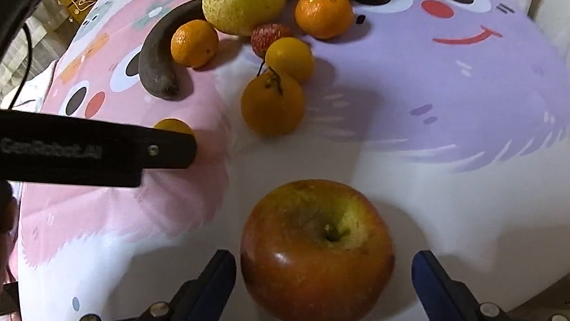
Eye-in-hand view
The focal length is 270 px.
<question>Grasp planning: width of the apple in cm? Roughly is fine.</question>
<answer>6</answer>
